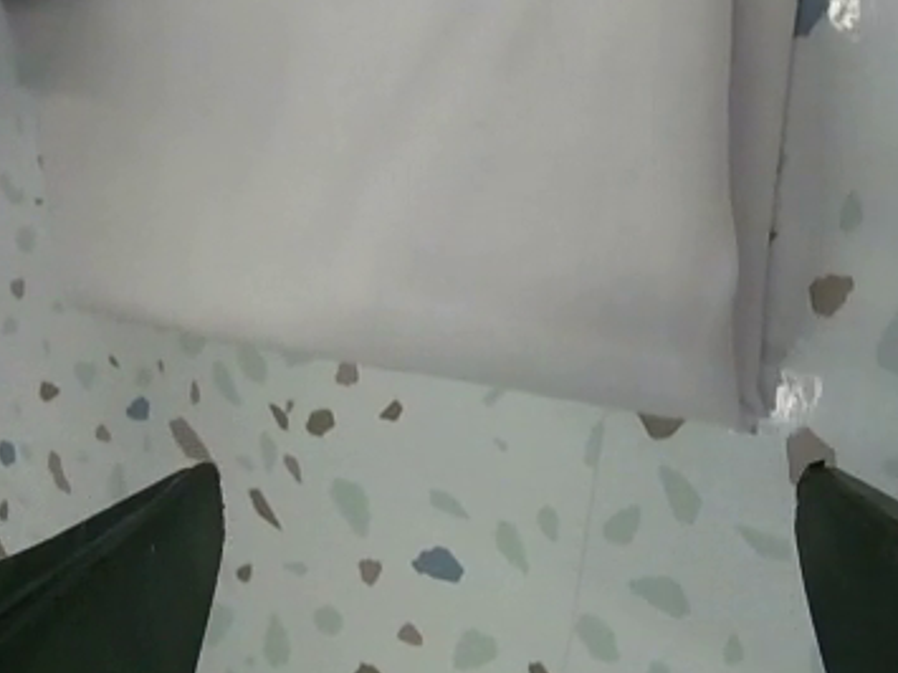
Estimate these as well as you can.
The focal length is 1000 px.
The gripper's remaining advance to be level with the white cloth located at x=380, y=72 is 13.3 cm.
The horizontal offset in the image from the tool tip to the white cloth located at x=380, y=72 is 3.2 cm to the left.
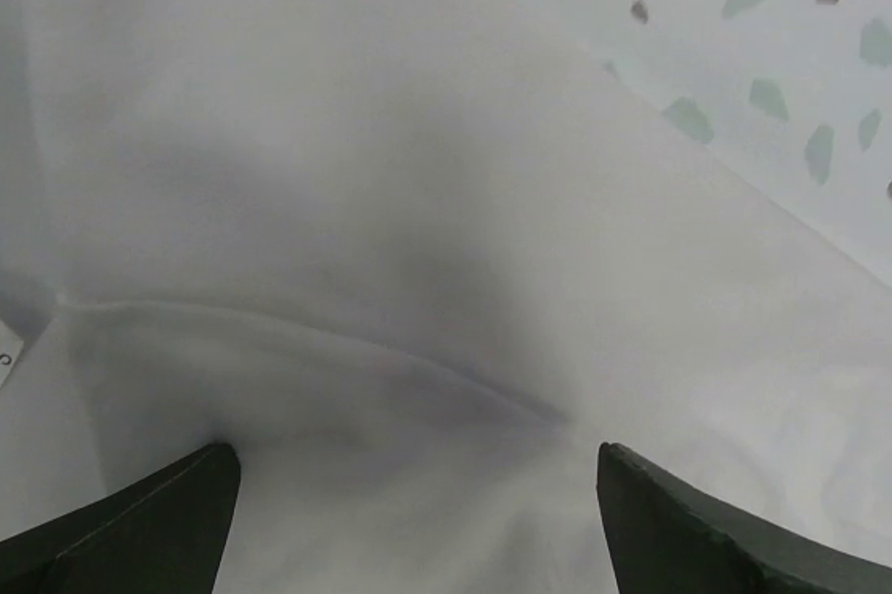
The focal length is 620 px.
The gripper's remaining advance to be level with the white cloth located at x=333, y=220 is 3.3 cm.
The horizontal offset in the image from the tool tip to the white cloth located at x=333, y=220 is 1.7 cm to the left.
